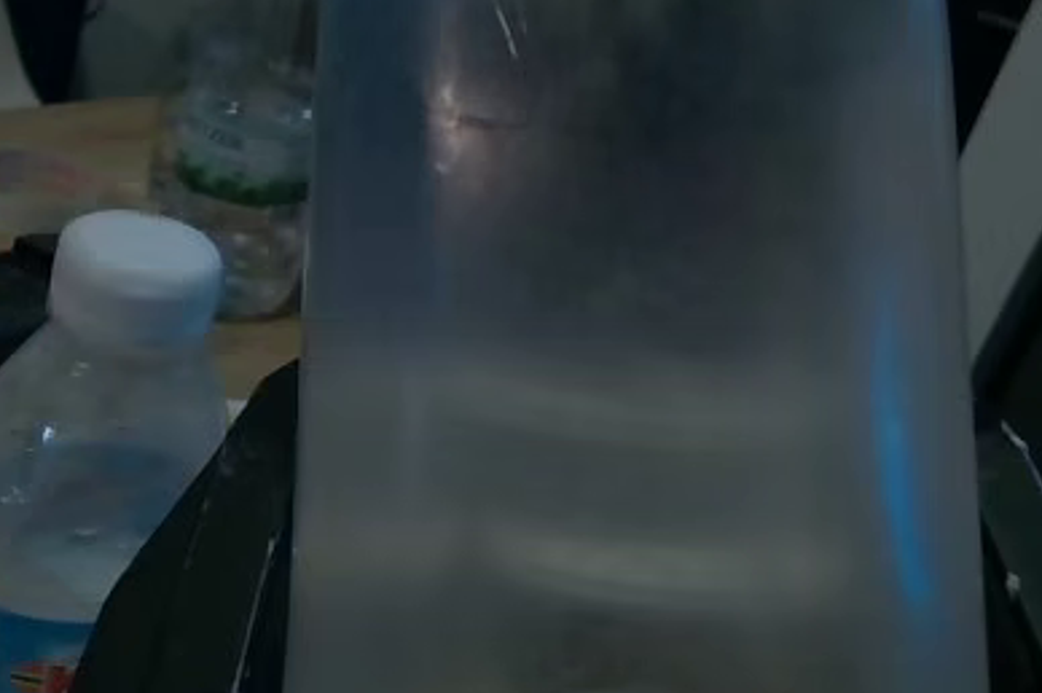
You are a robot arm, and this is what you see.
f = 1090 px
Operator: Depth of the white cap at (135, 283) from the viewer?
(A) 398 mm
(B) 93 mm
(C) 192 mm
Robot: (C)
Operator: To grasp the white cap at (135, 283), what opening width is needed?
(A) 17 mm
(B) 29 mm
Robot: (B)
